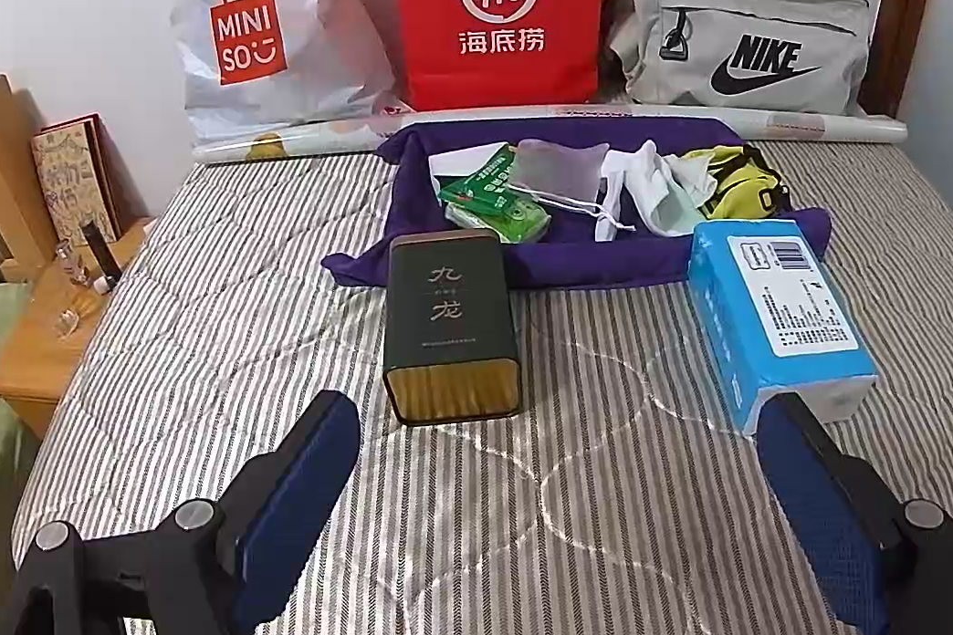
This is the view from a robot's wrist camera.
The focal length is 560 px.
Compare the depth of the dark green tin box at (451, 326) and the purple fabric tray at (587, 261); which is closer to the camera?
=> The dark green tin box is in front.
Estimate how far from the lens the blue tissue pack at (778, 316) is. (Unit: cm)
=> I'd estimate 34.2 cm.
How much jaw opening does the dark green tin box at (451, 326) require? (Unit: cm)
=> My estimate is 7.8 cm.
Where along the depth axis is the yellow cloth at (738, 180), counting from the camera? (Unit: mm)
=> About 477 mm.
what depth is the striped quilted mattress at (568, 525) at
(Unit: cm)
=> Maybe 29.4 cm.
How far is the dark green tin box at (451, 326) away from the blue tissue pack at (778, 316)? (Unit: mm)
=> Roughly 206 mm.
